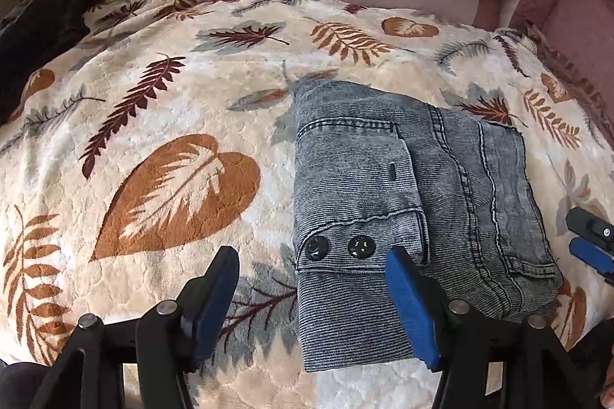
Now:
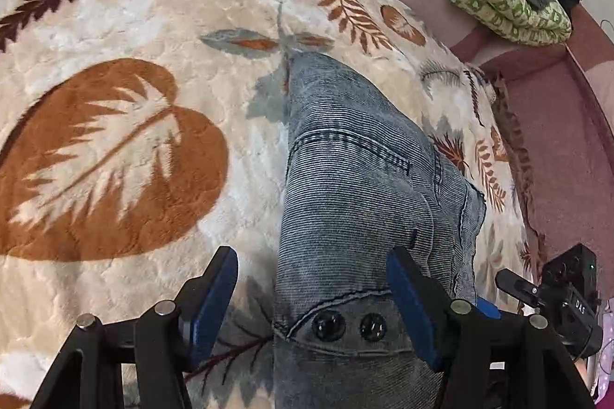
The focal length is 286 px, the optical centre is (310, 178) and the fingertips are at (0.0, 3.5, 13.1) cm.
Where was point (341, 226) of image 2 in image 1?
[322, 179]
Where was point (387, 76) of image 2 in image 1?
[392, 73]
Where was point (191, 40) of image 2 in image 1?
[221, 112]
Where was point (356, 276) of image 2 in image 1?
[341, 210]
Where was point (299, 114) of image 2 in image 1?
[296, 125]
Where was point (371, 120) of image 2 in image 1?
[343, 105]
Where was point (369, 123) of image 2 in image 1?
[342, 107]
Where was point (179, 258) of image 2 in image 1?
[229, 237]
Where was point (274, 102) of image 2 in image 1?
[291, 129]
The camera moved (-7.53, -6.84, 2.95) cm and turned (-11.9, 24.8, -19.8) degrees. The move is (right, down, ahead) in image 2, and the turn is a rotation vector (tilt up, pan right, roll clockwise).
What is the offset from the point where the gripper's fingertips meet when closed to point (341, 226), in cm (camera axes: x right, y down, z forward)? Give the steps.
Match in image 1: (322, 179)
Lens distortion: small
Without the rotation = (322, 179) rotated by (11.9, -24.8, 19.8) degrees = (203, 98)
Disparity in x = 203 − 341 = -138 px
Pixels from centre = 203 − 310 = -107 px
Depth = (focal length × move right − pixels from centre × move ahead) ÷ disparity = (286 × (-7.53) − (-107) × 2.95) ÷ (-138) = (-2153.58 − (-315.65)) ÷ (-138) = -1837.93 ÷ (-138) = 13.3 cm
Right of the camera = (x − centre x) × depth ÷ focal length = (341 − 310) × 13.3 ÷ 286 = 1.4 cm
Down from the camera = (y − centre y) × depth ÷ focal length = (226 − 178) × 13.3 ÷ 286 = 2.2 cm
From the fingertips = (right, down, depth) − fingertips = (1.4, 2.2, 13.3) − (0.0, 3.5, 13.1) = (1.4, -1.3, 0.2) cm
If I closed now, would that point be between the fingertips? maybe
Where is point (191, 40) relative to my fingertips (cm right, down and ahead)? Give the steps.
Match in image 1: (221, 112)
Lens distortion: too large to triangulate
Depth ≈ 17.4 cm
Right of the camera ≈ -8.5 cm
Down from the camera ≈ -9.8 cm
From the fingertips = (right, down, depth) − fingertips = (-8.5, -9.8, 17.4) − (0.0, 3.5, 13.1) = (-8.5, -13.3, 4.3) cm
If I closed now, would that point be between the fingertips? no
